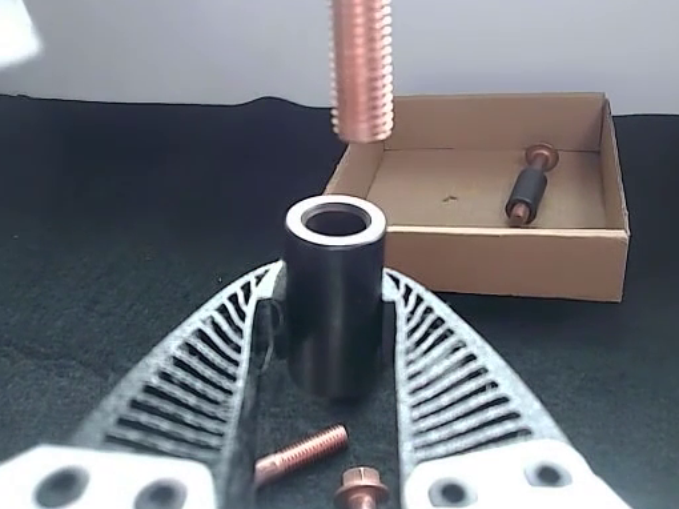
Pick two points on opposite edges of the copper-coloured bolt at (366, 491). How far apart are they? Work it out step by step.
True span ≈ 1.9 cm
Edge pixels: (337, 491), (388, 491)
Span in pixels = 388 - 337 = 51 px
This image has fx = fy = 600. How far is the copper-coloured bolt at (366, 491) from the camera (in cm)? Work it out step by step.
Depth = focal length * true span / span in pixels = 600 * 1.9 / 51 = 22.4 cm
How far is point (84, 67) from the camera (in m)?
0.60
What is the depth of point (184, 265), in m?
0.38
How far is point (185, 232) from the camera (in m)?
0.41
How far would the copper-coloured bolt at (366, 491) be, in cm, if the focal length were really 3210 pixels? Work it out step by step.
Depth = focal length * true span / span in pixels = 3210 * 1.9 / 51 = 119.6 cm
